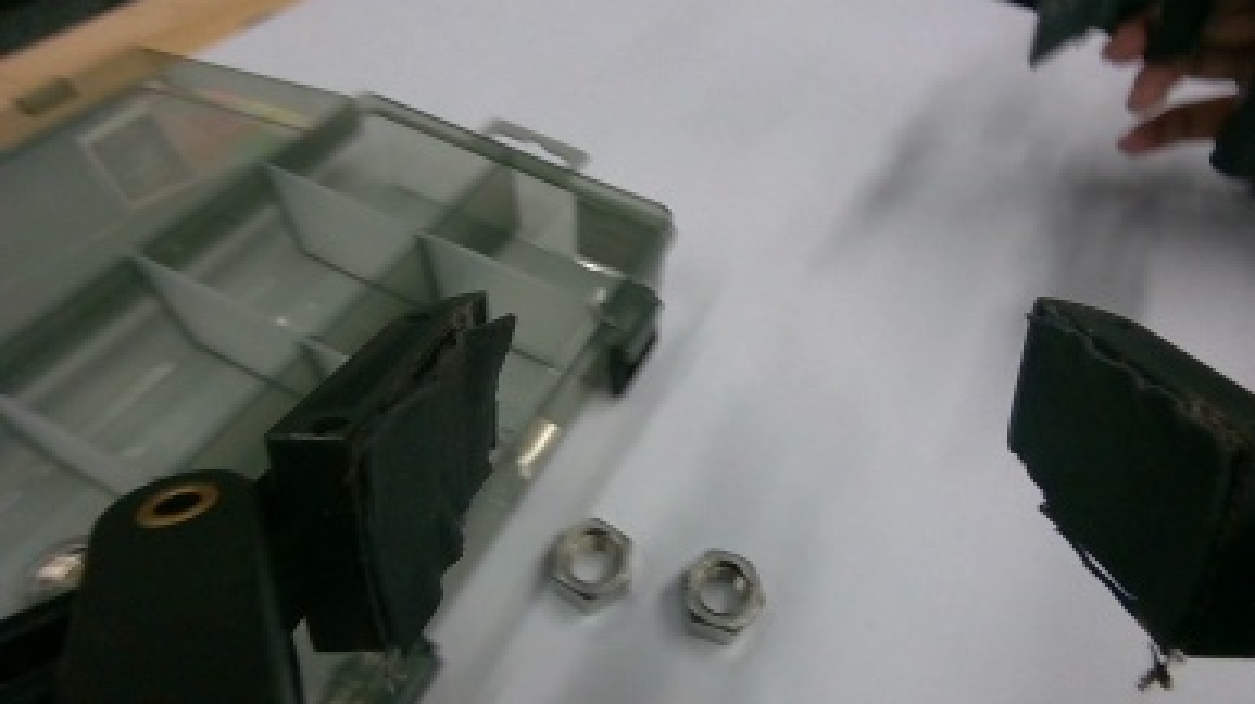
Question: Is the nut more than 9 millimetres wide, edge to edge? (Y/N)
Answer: Y

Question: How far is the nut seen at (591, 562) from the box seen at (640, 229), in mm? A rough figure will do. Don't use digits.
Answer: one hundred seven millimetres

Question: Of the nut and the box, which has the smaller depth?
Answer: the nut

